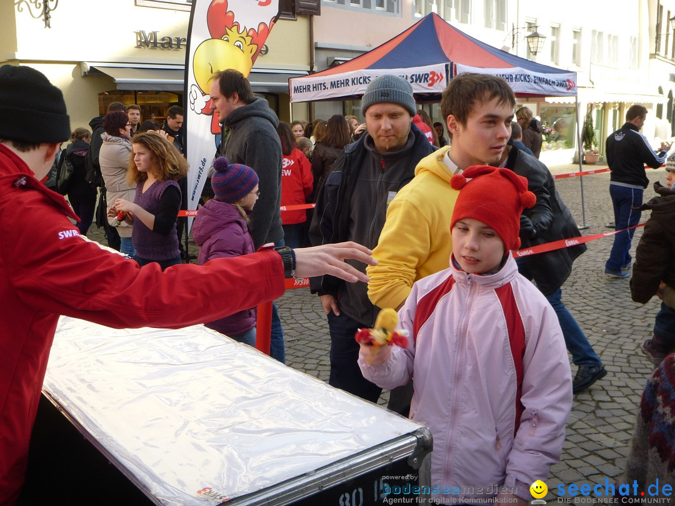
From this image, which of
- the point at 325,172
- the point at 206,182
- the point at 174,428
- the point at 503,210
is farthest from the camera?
the point at 325,172

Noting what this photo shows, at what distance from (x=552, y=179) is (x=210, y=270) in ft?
9.06

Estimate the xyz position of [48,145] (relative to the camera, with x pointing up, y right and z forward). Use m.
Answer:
(0.28, -0.74, 1.62)

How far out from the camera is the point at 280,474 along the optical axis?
4.77 ft

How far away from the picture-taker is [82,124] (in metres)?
12.5

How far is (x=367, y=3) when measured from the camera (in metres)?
18.0

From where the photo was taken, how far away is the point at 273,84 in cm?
1485

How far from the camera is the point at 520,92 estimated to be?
888 centimetres

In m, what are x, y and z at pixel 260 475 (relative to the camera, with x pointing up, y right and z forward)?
(-0.51, -0.18, 1.45)

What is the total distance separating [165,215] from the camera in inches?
181

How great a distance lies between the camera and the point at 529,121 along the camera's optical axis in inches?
424

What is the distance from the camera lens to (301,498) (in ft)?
4.68

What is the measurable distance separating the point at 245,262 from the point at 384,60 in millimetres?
8006

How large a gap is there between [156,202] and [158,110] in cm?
980

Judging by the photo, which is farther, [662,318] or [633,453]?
[662,318]

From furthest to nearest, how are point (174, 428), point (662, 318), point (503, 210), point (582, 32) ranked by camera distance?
point (582, 32)
point (662, 318)
point (503, 210)
point (174, 428)

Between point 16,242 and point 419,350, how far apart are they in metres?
1.27

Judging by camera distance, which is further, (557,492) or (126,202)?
(126,202)

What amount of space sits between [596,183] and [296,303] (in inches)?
553

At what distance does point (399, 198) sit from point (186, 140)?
4788 millimetres

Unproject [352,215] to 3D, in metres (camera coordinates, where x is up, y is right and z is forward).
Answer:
(0.18, 0.07, 3.04)

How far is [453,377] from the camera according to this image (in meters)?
2.01

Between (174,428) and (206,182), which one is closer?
(174,428)
